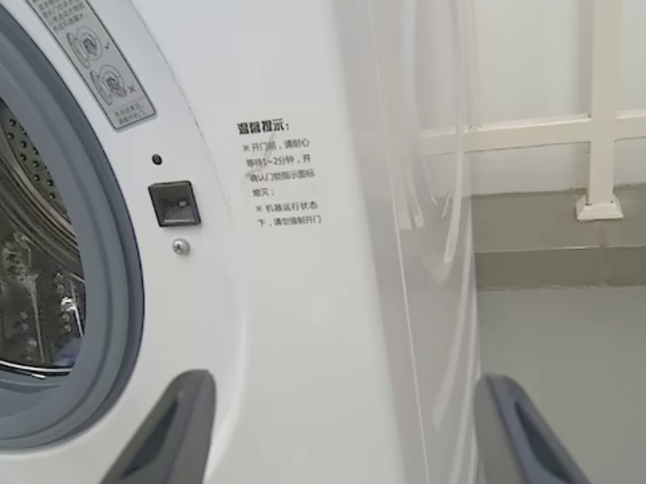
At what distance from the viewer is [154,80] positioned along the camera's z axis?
27.6 centimetres

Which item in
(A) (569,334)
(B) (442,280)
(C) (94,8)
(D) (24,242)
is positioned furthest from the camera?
(A) (569,334)

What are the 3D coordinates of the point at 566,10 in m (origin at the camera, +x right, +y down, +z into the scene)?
(0.338, -0.321, 0.921)

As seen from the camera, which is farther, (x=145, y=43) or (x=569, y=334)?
(x=569, y=334)

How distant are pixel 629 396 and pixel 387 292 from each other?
2.018 ft

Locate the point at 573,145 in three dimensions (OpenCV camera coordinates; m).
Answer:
(0.380, -0.146, 1.000)

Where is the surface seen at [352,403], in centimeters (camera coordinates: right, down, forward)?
(1.4, 7.6, 30.4)

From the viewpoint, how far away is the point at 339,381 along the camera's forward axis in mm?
301

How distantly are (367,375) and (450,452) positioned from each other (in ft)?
0.650

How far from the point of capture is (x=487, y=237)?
39.52 inches

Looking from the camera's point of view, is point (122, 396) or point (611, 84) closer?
point (122, 396)

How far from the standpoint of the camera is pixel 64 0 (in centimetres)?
27.1

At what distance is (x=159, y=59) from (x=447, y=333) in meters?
0.286

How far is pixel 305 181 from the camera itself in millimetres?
261

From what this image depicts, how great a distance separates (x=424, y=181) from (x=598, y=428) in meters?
0.498

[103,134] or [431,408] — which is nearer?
[103,134]

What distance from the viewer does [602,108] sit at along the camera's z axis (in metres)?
0.936

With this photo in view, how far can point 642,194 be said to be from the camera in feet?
3.458

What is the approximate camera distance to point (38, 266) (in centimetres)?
68.2

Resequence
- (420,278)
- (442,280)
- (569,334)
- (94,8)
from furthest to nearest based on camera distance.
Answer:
(569,334) → (442,280) → (420,278) → (94,8)

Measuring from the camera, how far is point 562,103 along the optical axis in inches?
38.34

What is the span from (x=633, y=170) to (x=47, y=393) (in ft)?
3.089

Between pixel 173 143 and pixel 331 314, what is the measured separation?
102 millimetres
